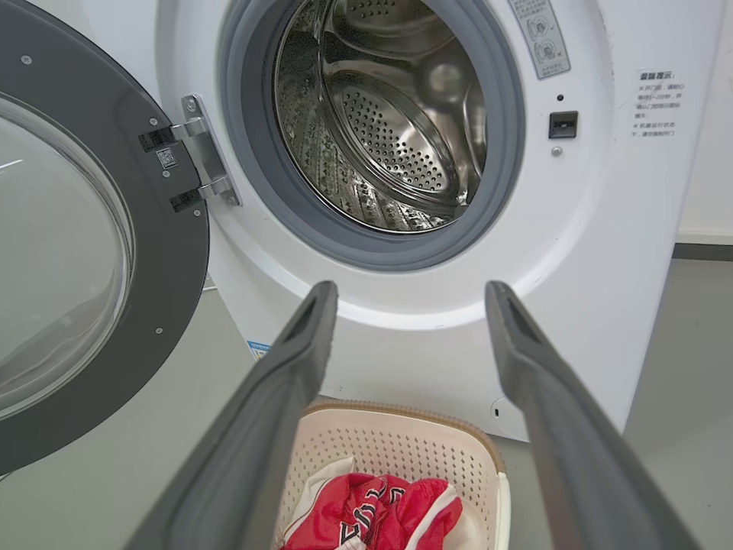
(1) What is the depth value of the door? No need to be exact. Don't guess: give "not visible" if it isn't shown.
Solution: Approximately 39 centimetres
(2) From where this photo was taken, how far away is point (485, 477)? No need to be exact.
Solution: Approximately 44 centimetres
(3) Say the depth of point (93, 276). No need to be exact.
Solution: Approximately 43 centimetres
